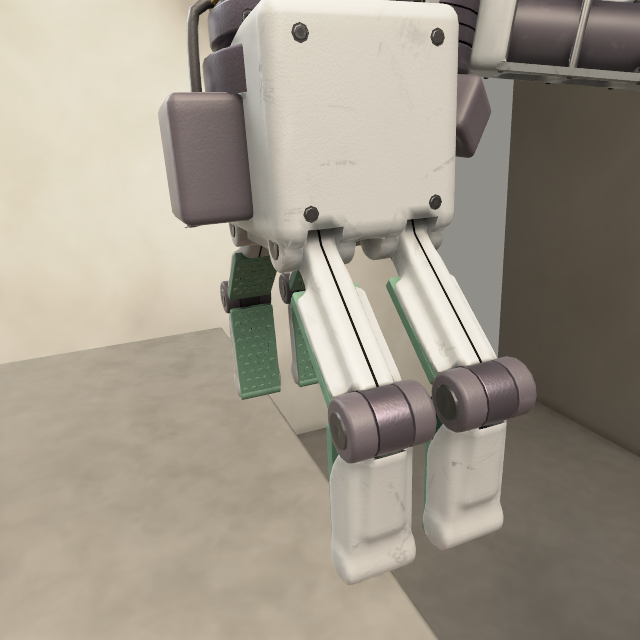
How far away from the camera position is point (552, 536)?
141.7cm

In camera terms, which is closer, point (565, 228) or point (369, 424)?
point (369, 424)

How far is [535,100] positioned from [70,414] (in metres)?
1.990

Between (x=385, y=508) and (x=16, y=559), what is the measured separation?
0.378 metres

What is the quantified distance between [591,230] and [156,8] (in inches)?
63.13

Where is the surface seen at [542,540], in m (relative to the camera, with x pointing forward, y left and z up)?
(1.404, -0.629, -0.623)

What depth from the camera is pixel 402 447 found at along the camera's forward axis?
0.381ft

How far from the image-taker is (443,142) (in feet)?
0.453

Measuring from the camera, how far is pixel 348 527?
126 mm

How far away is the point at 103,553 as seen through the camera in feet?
1.240

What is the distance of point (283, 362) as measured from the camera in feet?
6.280

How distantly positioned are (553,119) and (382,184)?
2.053 metres

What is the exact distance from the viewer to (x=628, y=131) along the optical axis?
5.245ft

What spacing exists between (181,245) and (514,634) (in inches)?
56.14

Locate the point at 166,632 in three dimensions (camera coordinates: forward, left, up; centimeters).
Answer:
(31.0, 9.6, -19.5)

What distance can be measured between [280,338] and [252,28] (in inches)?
69.79

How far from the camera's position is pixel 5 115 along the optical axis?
1391 mm

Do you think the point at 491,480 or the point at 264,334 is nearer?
the point at 491,480

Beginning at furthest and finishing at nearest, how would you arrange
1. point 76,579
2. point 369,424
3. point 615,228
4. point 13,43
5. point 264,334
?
point 615,228 → point 13,43 → point 76,579 → point 264,334 → point 369,424

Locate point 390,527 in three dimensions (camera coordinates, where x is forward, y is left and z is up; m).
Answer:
(0.127, -0.018, -0.053)

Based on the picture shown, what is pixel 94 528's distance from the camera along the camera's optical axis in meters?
0.405

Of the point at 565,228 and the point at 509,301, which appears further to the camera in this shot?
the point at 509,301

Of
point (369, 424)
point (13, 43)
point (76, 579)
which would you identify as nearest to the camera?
point (369, 424)
